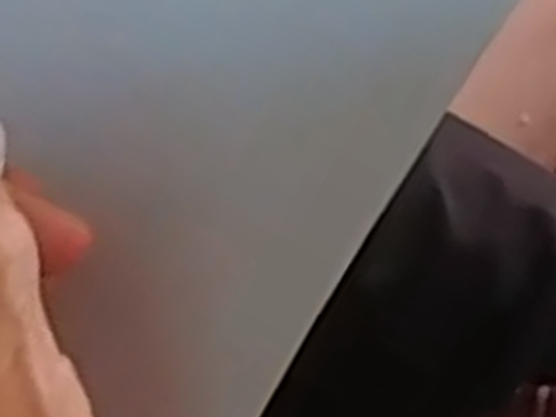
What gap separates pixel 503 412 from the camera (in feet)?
1.325

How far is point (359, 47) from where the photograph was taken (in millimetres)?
310

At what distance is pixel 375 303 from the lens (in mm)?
415

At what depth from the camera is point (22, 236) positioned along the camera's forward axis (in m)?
0.217

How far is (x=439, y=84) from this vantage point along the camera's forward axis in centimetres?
31.3

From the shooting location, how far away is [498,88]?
1.038 metres

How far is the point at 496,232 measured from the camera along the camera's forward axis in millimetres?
423

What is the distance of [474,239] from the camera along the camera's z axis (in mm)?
422

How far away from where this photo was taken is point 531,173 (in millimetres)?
449
